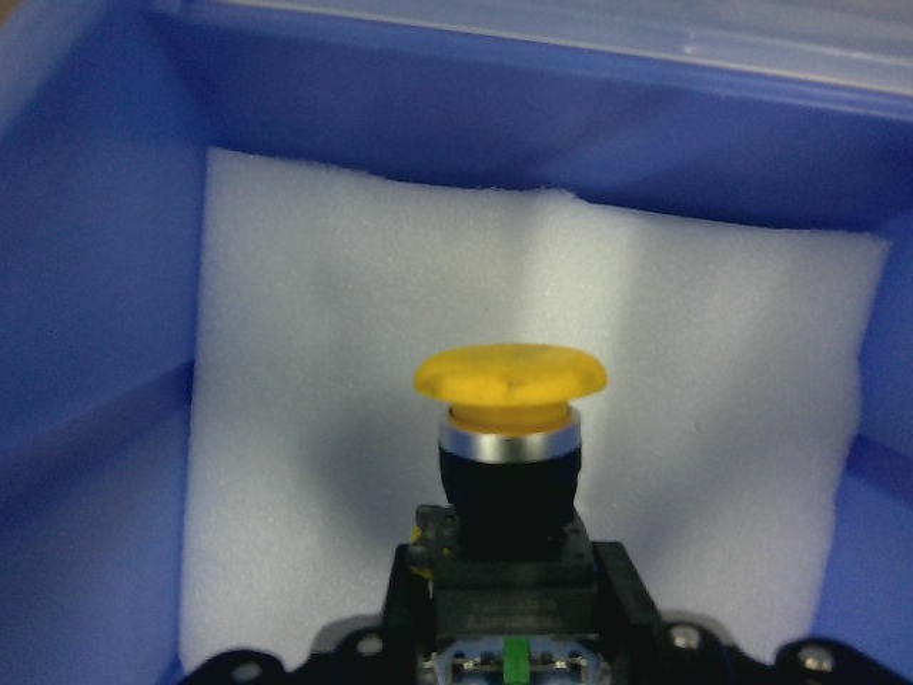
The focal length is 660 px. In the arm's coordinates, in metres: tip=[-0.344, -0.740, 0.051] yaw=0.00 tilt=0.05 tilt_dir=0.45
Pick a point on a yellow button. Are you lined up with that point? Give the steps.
Yellow button: at (502, 388)
Going straight down, the gripper lands at: (508, 581)
Gap right in the image ≈ -0.002 m
Gap up in the image ≈ 0.051 m
Image right, in the arm's axes = (cos(yaw), sin(yaw)) = (cos(0.00), sin(0.00)) = (1.000, 0.000)
Image up, in the arm's axes = (-sin(yaw), cos(yaw)) = (0.000, 1.000)
Move = gap right × image right + gap up × image up = -0.002 × (1.000, 0.000) + 0.051 × (0.000, 1.000) = (-0.002, 0.051) m
Goal = tip + move = (-0.344, -0.740) + (-0.002, 0.051) = (-0.346, -0.689) m
Length of the move = √((-0.002)² + 0.051²) = 0.051 m
Lined up (within 0.02 m)? 0.051 ≥ 0.02, so no
